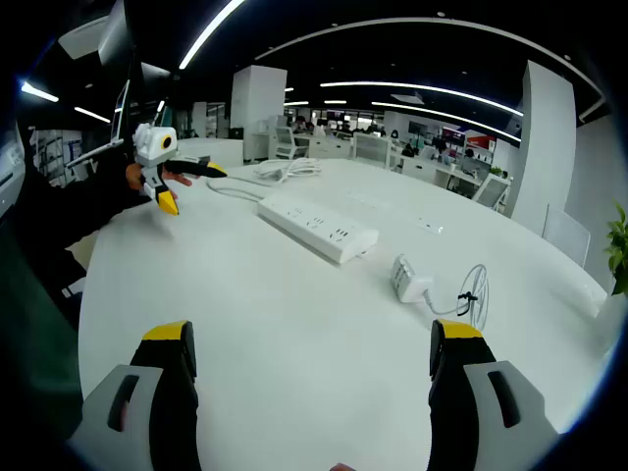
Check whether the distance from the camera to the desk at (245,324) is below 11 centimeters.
no
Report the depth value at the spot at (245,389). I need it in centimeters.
11.9 centimeters
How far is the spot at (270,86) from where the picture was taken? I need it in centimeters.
363.0 centimeters
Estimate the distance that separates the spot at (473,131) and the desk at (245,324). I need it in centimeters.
602.7 centimeters
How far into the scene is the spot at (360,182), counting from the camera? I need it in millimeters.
676 millimeters
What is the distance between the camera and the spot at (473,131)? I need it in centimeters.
361.6 centimeters
